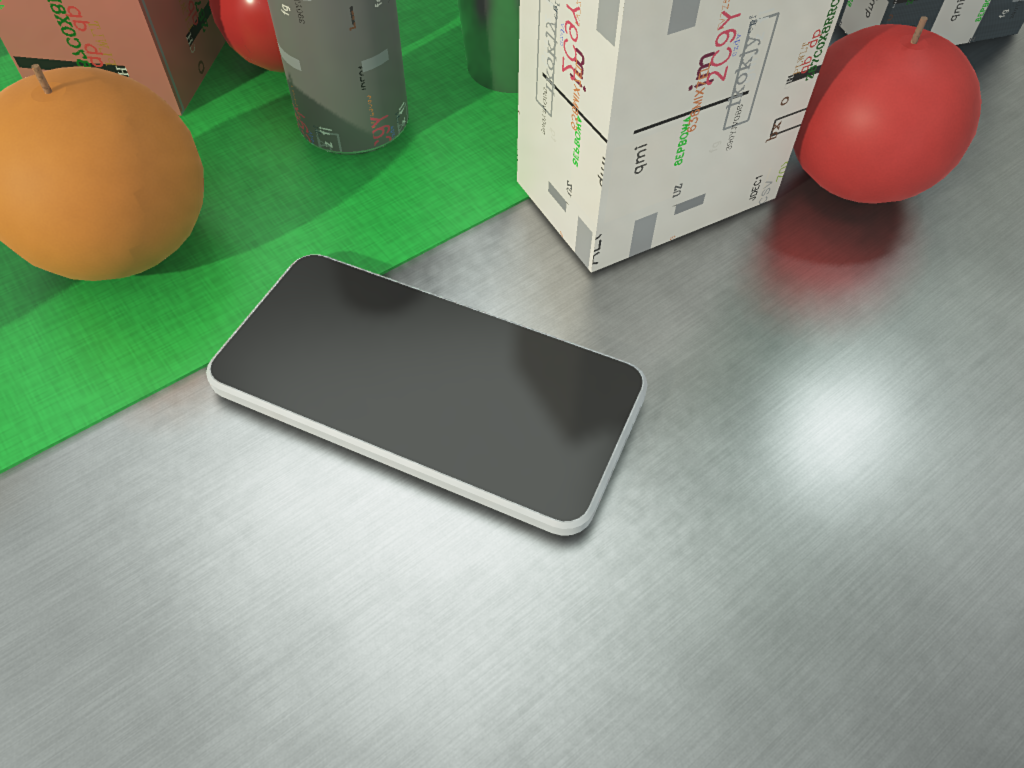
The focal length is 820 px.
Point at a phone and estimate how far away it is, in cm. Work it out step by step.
Location: (435, 390)
Endpoints: (254, 308), (617, 458)
Size in the image = √((617 - 254)² + (458 - 308)²) = 393 px
Physical size ≈ 15.2 cm
Depth = focal length × physical size / size in the image = 820 × 15.2 / 393 = 31.7 cm
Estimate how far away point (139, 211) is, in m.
0.298
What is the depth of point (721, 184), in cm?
34.2
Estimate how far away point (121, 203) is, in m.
0.293
